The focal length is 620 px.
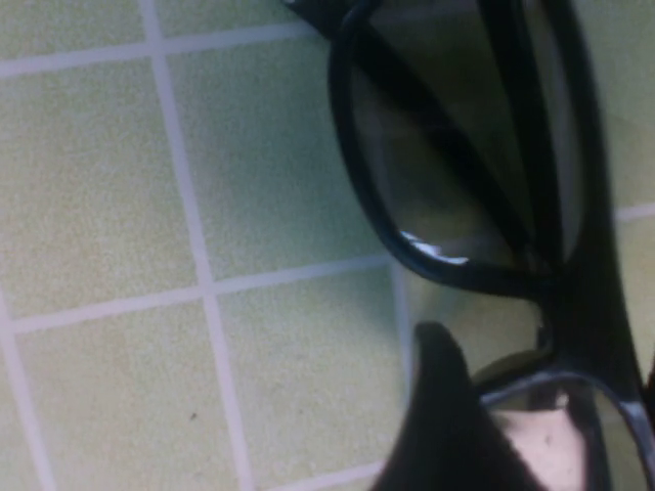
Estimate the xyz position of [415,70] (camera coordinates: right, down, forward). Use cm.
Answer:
(1.9, -4.0, 13.3)

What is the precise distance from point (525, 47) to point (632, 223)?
0.175ft

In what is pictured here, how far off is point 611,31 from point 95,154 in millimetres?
117

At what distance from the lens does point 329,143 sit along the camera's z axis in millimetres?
136

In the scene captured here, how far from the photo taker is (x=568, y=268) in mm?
132

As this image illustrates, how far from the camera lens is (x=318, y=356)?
0.144 metres

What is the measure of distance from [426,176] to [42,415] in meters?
0.099

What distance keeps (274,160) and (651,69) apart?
91 millimetres

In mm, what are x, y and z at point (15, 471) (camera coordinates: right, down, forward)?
(-68, 47, 138)

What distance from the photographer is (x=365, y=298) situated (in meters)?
0.144

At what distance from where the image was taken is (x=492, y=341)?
149 mm

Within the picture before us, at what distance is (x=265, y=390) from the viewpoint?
143 mm

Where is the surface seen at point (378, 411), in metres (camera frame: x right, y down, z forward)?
(0.013, 0.036, 0.148)

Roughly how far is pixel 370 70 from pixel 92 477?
10.8cm

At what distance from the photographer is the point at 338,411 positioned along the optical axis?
147mm

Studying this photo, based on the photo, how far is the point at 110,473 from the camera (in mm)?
140

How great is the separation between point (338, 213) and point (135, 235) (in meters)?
0.044

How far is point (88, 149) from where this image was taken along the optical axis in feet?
0.422
